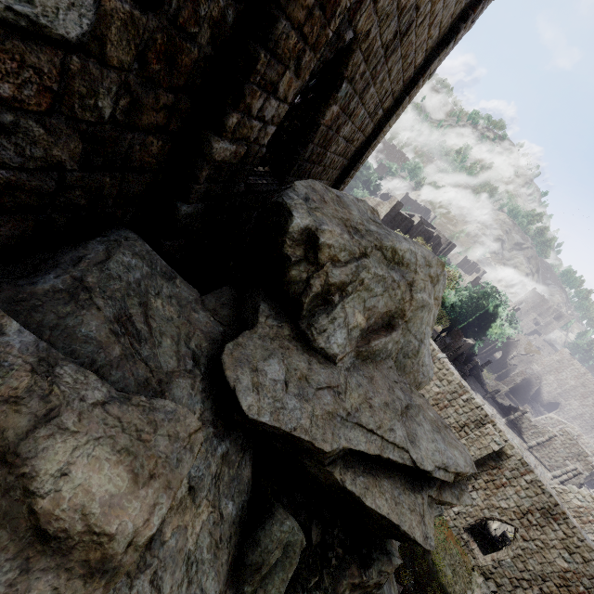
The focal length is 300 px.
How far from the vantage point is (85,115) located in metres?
2.45

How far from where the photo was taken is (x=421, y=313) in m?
7.30

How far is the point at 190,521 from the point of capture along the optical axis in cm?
267

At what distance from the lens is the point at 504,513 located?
1736 centimetres

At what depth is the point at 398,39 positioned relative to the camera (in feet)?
22.6

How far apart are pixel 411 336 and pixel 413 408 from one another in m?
2.03

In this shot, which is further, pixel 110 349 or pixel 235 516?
pixel 235 516

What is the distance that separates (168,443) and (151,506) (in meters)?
0.36

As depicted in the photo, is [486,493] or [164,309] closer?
[164,309]

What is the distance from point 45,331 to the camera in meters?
2.33

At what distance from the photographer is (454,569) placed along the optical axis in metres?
16.8

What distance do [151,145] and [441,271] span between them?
23.8ft

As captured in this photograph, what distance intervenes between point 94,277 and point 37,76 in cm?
157

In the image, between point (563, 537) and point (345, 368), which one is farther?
point (563, 537)

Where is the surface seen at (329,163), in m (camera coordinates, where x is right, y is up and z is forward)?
(1.04, 4.34, 9.69)

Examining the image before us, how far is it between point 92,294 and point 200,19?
2.67 m

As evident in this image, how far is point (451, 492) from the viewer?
5.46m

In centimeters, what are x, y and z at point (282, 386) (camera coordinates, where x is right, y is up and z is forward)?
(-18, -114, 380)

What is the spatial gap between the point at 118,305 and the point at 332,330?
119 inches

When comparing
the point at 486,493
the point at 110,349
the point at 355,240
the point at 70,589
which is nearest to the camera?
the point at 70,589

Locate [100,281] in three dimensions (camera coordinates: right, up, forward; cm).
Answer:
(-191, 15, 290)

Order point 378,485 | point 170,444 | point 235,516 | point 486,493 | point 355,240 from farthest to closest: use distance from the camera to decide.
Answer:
point 486,493
point 355,240
point 378,485
point 235,516
point 170,444

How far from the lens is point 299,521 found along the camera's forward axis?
13.7 feet
